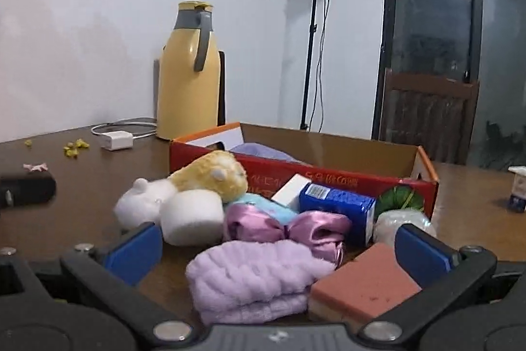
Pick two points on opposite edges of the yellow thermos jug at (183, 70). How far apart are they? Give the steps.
Real size: about 13.6 cm
Edges: (159, 69), (220, 72)
Size in pixels = sqrt((220 - 159)^2 + (72 - 69)^2) = 61 px
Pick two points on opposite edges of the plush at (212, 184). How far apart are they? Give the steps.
Real size: about 4.7 cm
Edges: (197, 159), (222, 200)
Size in pixels = sqrt((222 - 197)^2 + (200 - 159)^2) = 48 px
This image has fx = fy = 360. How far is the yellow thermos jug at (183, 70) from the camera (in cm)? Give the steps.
Depth = focal length * real size / size in pixels = 360 * 13.6 / 61 = 80.3 cm
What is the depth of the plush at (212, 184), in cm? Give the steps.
Depth = focal length * real size / size in pixels = 360 * 4.7 / 48 = 35.2 cm
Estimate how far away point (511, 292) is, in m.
0.062
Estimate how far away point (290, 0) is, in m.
2.115
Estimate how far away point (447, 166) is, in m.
0.740
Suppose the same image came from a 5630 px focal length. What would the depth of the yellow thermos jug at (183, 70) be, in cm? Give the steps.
Depth = focal length * real size / size in pixels = 5630 * 13.6 / 61 = 1255.2 cm
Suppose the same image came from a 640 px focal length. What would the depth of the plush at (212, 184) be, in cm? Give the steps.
Depth = focal length * real size / size in pixels = 640 * 4.7 / 48 = 62.7 cm
